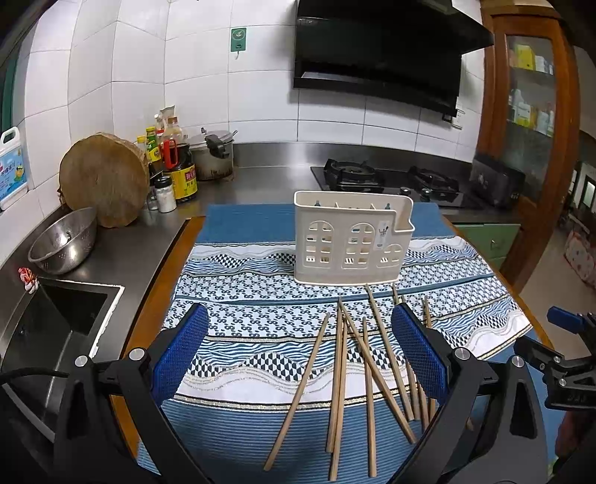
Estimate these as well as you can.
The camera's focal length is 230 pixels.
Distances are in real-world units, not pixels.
Distance (pixel [477, 169], pixel [311, 133]): 89.7cm
pixel [290, 118] depth (from camera): 97.2cm
Euclidean distance pixel [495, 229] to pixel [426, 344]: 112.3cm
camera-nearest of pixel [457, 302] and pixel [311, 133]: Pixel [457, 302]
